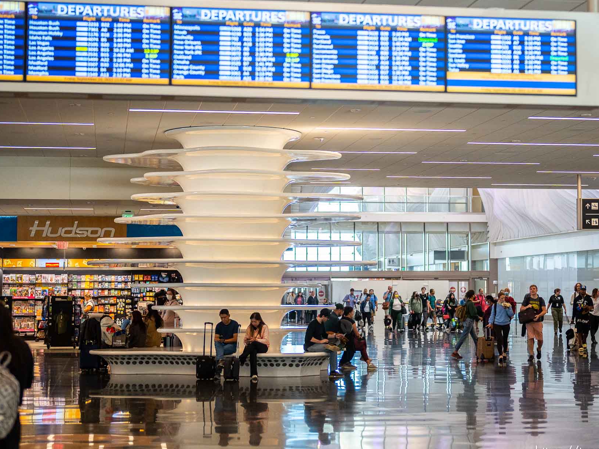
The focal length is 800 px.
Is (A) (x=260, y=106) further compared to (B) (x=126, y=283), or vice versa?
(B) (x=126, y=283)

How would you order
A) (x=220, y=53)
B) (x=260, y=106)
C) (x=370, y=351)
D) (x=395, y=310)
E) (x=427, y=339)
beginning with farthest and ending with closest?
(x=395, y=310) → (x=427, y=339) → (x=370, y=351) → (x=260, y=106) → (x=220, y=53)

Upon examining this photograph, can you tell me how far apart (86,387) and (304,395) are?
3.56 metres

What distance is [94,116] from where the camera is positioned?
506 inches

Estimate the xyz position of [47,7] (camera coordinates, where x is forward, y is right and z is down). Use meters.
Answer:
(5.52, -1.75, -1.51)

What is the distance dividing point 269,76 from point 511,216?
37418mm

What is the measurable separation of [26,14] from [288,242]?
8.27 metres

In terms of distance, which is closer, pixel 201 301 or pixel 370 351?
pixel 201 301

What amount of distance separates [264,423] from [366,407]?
1.76m

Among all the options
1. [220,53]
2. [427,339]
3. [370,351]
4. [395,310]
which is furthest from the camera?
[395,310]

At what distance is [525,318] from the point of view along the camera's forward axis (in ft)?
53.9

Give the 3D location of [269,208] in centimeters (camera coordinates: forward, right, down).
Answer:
(1350, -50, -28)

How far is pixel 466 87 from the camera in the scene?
5.80 metres

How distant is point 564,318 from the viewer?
37134 millimetres

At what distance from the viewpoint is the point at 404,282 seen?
3671 cm

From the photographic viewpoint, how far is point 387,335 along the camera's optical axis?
27.4 meters

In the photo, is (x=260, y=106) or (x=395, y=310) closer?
(x=260, y=106)

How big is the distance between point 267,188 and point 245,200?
0.47 m

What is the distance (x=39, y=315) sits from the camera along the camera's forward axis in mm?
25173

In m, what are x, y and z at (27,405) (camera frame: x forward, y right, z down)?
(10.22, -3.50, 2.33)

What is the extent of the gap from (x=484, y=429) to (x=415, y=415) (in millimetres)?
1083

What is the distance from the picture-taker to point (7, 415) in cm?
427

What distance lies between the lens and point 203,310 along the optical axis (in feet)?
43.8
